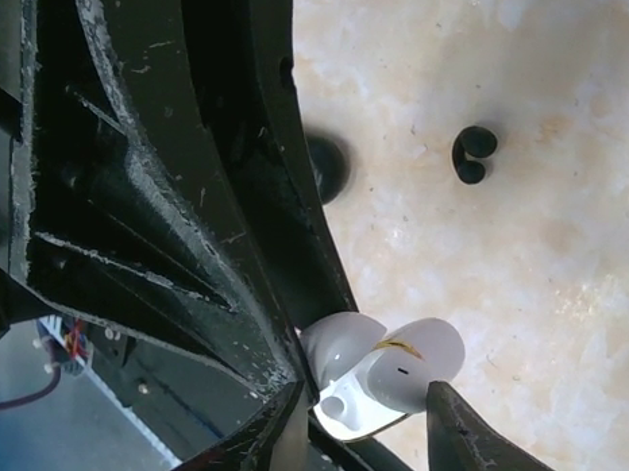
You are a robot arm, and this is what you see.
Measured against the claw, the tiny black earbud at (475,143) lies right.
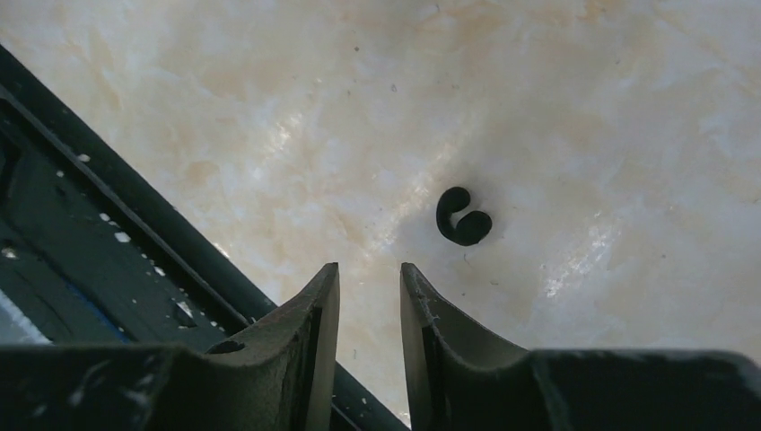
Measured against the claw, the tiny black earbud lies right.
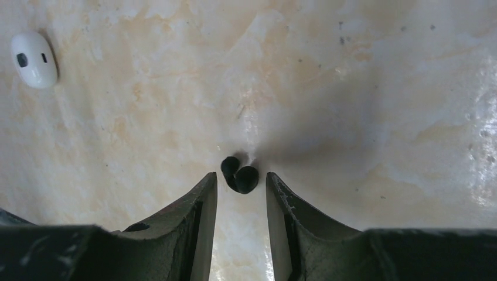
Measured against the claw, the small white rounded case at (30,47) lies left.
